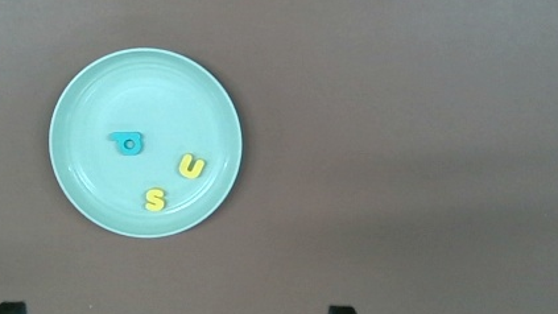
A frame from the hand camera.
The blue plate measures 0.20 m across.
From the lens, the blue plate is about 0.54 m away.
